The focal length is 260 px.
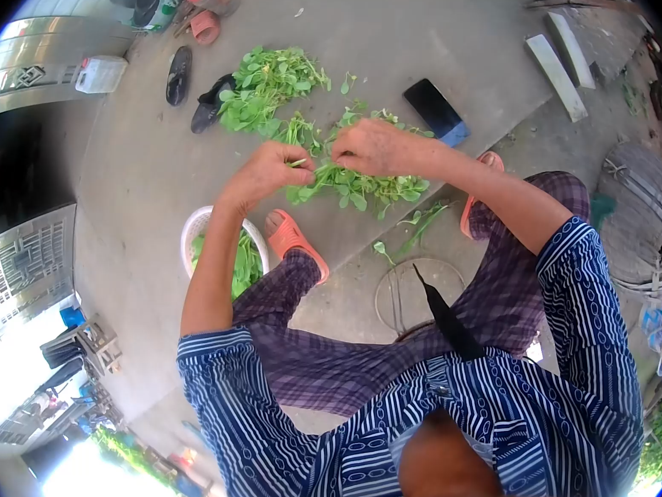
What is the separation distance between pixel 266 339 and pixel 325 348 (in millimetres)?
97

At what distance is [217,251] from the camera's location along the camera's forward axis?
0.270m

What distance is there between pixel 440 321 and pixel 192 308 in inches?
13.73

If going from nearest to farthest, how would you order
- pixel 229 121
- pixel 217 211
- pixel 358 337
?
1. pixel 217 211
2. pixel 229 121
3. pixel 358 337

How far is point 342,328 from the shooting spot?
2.668 feet

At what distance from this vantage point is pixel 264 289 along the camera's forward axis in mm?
500

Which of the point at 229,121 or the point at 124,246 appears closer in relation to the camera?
the point at 229,121

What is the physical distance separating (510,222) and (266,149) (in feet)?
0.935

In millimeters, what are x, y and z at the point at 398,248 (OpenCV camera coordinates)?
(181, -1, 681)

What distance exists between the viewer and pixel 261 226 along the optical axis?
67.3cm

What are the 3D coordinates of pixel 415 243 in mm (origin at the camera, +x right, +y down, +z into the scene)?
(223, -15, 669)

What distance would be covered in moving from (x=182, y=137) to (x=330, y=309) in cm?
71.8

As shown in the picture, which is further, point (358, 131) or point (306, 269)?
point (306, 269)

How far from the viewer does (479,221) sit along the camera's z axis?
0.516 meters

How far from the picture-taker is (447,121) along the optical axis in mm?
490

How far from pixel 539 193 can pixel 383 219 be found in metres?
0.423

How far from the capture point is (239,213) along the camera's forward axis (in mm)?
280

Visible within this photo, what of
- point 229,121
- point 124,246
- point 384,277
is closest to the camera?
point 229,121

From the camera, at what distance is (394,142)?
10.10 inches

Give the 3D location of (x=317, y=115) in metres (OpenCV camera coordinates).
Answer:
(-0.033, -0.321, 0.571)

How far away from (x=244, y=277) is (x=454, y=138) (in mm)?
604

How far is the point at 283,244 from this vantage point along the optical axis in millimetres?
632

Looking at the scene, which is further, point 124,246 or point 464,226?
point 124,246
